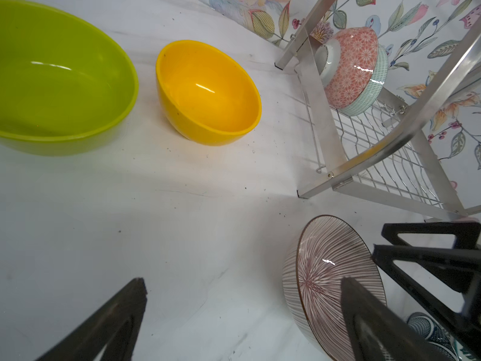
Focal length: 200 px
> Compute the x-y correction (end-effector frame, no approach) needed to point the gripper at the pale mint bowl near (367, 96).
right: 20.3 centimetres / up: 4.8 centimetres
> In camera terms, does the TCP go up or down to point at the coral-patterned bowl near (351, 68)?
up
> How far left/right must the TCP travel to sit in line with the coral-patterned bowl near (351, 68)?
right: 16.1 centimetres
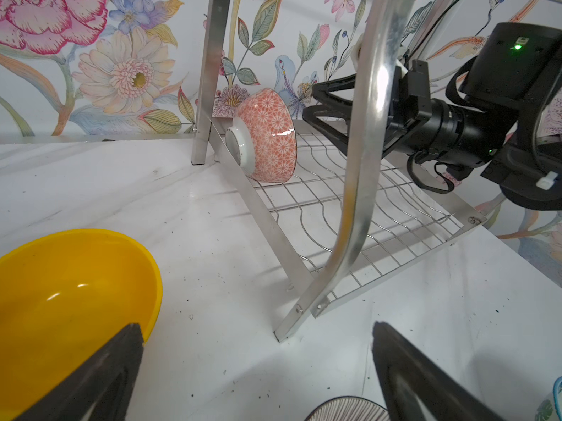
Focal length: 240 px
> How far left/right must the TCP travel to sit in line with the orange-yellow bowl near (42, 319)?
left: 15.7 centimetres
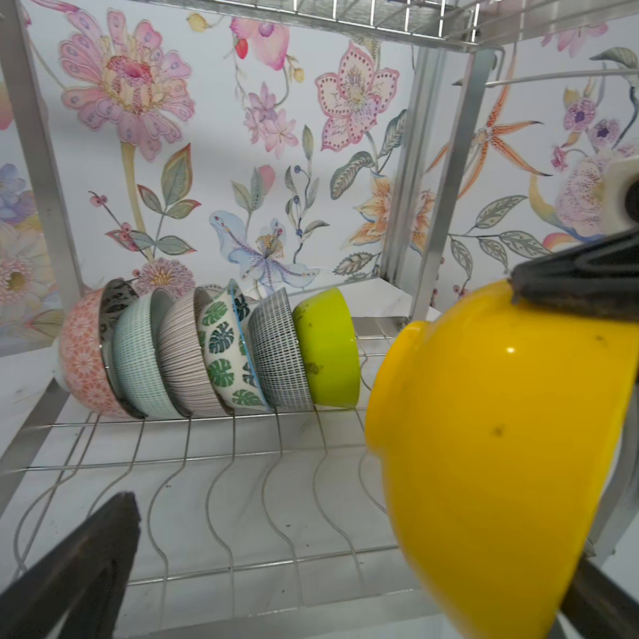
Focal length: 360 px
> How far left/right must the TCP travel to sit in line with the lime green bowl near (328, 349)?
right: 1.7 centimetres
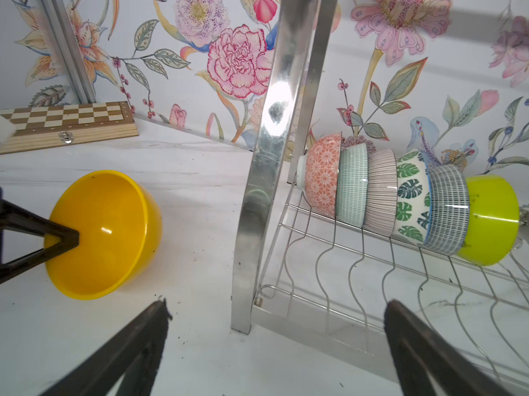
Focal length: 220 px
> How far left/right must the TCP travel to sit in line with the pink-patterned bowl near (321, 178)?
right: 6.2 centimetres
